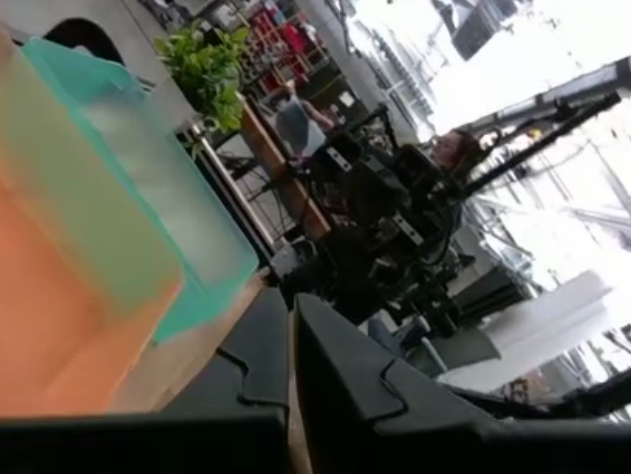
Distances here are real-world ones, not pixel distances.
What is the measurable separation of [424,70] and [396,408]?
4515 millimetres

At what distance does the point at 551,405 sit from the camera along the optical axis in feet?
2.539

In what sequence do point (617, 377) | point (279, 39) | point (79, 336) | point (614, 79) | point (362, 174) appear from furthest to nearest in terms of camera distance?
point (279, 39) > point (614, 79) > point (617, 377) > point (362, 174) > point (79, 336)

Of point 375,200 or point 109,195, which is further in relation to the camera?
point 375,200

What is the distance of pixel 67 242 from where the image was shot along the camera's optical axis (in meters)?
0.345

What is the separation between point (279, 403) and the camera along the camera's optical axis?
6.1 cm

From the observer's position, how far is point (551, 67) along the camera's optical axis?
363.5 centimetres

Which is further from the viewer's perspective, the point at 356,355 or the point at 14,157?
the point at 14,157

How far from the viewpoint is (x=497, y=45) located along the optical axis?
13.232ft

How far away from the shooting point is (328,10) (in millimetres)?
4197

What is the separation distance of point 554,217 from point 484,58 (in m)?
1.428

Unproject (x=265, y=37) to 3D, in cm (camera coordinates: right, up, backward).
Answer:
(-41.6, 161.6, -403.2)

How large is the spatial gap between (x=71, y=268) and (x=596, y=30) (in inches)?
143.49

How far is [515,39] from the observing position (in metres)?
3.813

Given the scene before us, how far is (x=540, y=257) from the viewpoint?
4.429 m

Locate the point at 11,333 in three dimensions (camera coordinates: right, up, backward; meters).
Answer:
(-0.168, -0.054, -0.259)

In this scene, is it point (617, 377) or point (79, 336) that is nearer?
point (79, 336)

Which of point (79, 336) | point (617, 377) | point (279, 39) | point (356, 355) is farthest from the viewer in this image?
point (279, 39)

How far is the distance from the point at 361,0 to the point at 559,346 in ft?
10.313

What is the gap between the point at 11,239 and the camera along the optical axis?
30.1 cm

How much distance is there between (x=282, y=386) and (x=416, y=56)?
14.826 ft

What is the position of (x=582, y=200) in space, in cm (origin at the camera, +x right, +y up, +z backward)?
(213.0, 29.5, -427.4)

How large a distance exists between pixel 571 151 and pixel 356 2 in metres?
2.072
